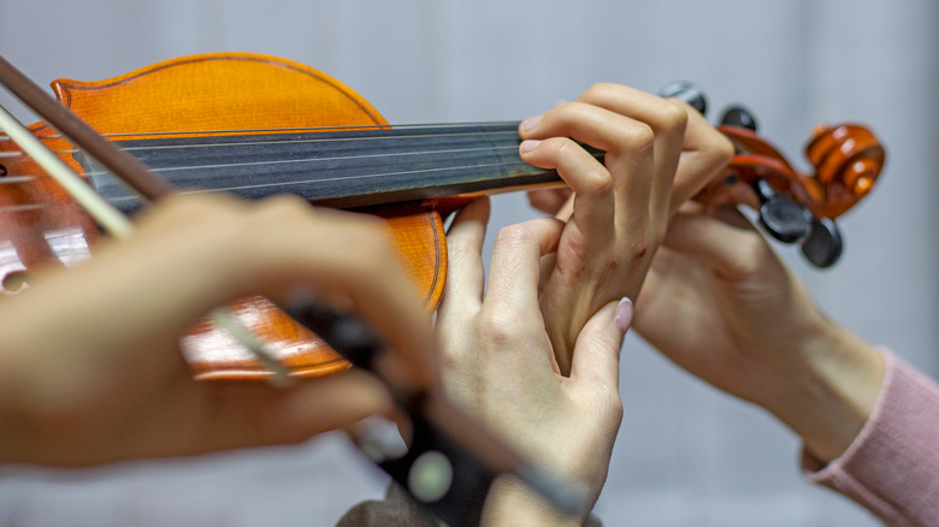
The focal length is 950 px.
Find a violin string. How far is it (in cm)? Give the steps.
Pixel: (303, 128)
Edges: (0, 138), (517, 124)
Apparent span = sqrt((517 - 0)**2 + (138 - 124)**2) = 517 px
Physical span ~ 20.4 cm
Depth = focal length * physical span / apparent span = 950 * 20.4 / 517 = 37.5 cm
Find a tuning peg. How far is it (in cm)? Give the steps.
Pixel: (783, 214)
Edges: (754, 183), (804, 238)
Apparent span = sqrt((804 - 754)**2 + (238 - 183)**2) = 74 px
Physical span ~ 3.4 cm
Depth = focal length * physical span / apparent span = 950 * 3.4 / 74 = 43.6 cm
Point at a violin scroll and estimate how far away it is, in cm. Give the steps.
Pixel: (787, 185)
Edges: (660, 94), (852, 205)
Apparent span = sqrt((852 - 660)**2 + (205 - 94)**2) = 222 px
Physical span ~ 10.6 cm
Depth = focal length * physical span / apparent span = 950 * 10.6 / 222 = 45.4 cm
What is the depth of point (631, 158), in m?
0.371
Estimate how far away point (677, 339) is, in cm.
50.1
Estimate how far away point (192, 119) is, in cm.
36.2
